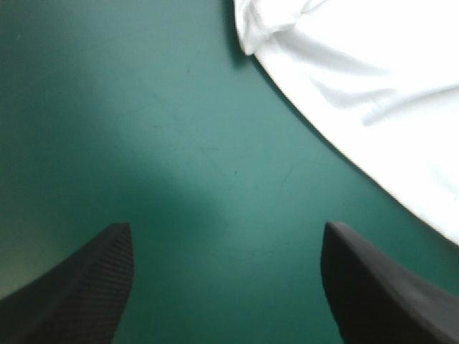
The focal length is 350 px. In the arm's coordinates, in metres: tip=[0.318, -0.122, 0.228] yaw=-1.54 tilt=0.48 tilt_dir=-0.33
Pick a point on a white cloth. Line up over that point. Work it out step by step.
White cloth: pixel (404, 82)
Where the gripper would land: (194, 213)
Error right in the picture: about 0.169 m
Error up in the picture: about 0.099 m
Picture right, in the arm's axes = (cos(yaw), sin(yaw)) = (cos(-1.54), sin(-1.54)) = (0.031, -1.000)
Picture up, in the arm's axes = (-sin(yaw), cos(yaw)) = (1.000, 0.031)
Move = error right * picture right + error up * picture up = 0.169 * (0.031, -1.000) + 0.099 * (1.000, 0.031) = (0.104, -0.166) m
Goal = tip + move = (0.318, -0.122) + (0.104, -0.166) = (0.422, -0.288) m
Distance to move = sqrt(0.104^2 + (-0.166)^2) = 0.196 m
Lined up to begin with (within 0.02 m)? 0.196 >= 0.02, so no
